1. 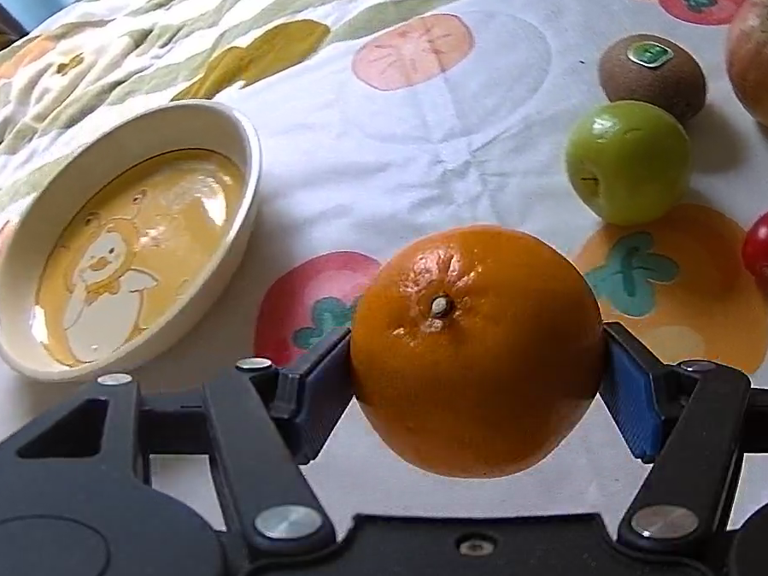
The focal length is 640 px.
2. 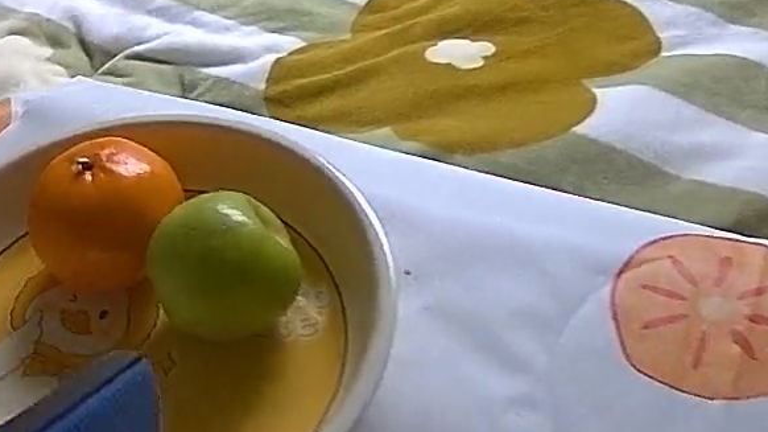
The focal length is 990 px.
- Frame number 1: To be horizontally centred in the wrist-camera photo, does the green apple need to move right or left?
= left
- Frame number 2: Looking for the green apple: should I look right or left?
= left
